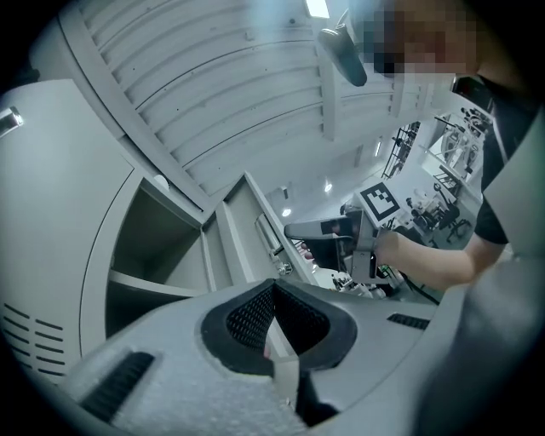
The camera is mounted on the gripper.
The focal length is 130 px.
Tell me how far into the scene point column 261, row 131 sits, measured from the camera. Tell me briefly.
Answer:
Maybe 1227mm.
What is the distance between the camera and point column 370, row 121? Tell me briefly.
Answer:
Somewhere near 1495mm.
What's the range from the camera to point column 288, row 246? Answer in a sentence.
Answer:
It's roughly 203mm from the lens.
